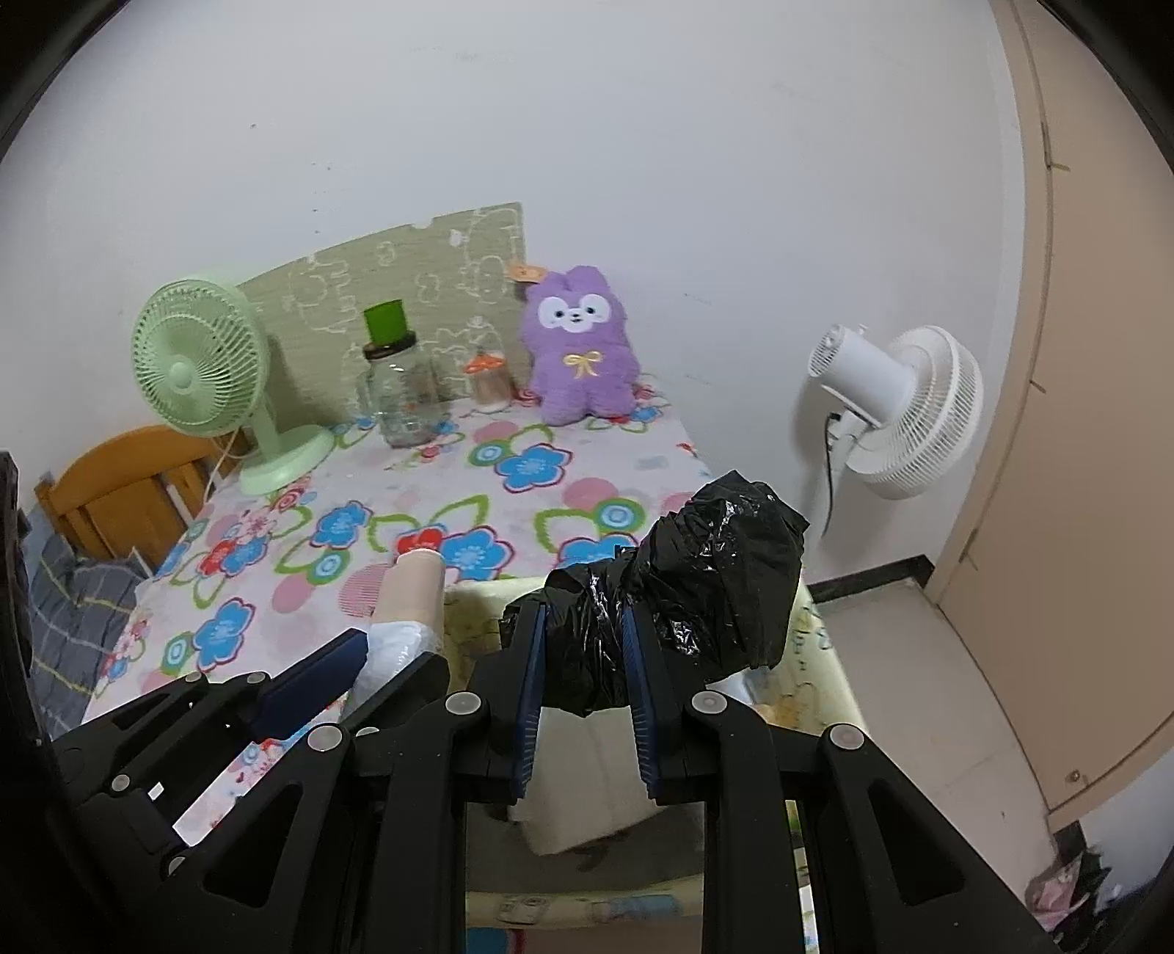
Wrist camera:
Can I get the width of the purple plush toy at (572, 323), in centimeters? approx. 12.1cm
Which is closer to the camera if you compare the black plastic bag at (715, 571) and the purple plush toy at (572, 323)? the black plastic bag
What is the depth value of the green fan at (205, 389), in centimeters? approx. 38.3cm
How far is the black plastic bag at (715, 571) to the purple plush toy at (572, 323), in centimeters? approx. 48.3cm
